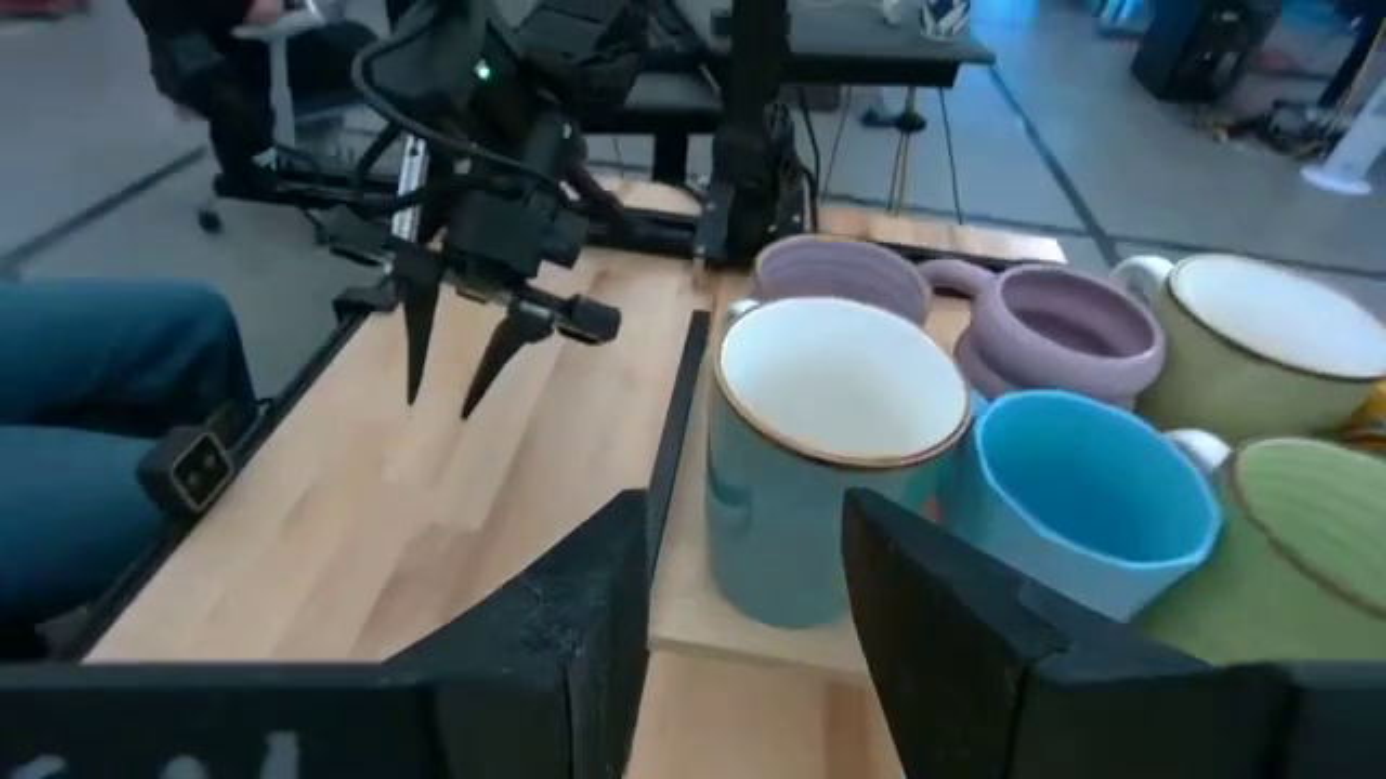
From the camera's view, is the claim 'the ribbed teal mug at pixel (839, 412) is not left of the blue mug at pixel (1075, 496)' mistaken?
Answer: yes
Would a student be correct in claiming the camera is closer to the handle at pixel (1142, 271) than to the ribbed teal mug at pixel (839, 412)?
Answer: no
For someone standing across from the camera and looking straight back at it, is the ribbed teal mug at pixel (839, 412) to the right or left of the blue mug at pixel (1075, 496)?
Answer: right
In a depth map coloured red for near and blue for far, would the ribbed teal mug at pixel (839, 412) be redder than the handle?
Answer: yes
